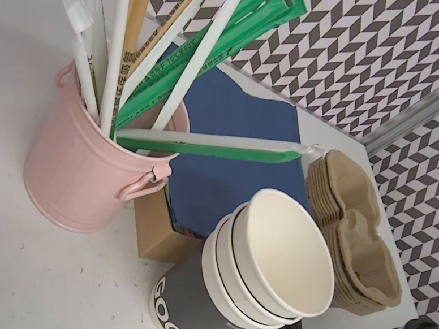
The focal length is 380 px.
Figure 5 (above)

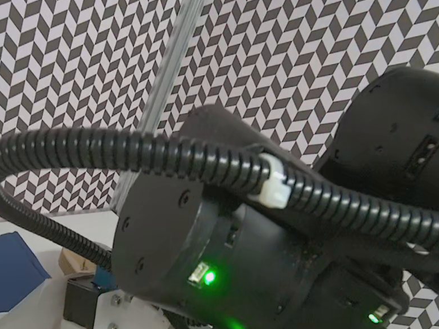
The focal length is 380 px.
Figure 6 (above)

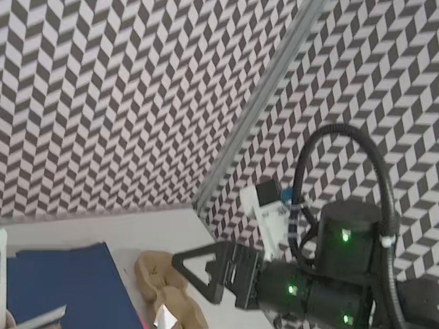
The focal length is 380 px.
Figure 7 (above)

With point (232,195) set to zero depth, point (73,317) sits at -49.1 cm.
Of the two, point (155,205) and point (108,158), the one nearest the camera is point (108,158).
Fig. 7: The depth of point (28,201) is 75.7 cm.
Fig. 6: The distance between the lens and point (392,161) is 16.0 cm.
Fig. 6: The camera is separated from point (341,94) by 81.3 cm.
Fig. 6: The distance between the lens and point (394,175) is 15.8 cm.
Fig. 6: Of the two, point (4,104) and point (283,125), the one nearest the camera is point (4,104).
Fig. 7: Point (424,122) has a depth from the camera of 80.4 cm.
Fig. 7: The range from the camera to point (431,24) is 81.0 cm.
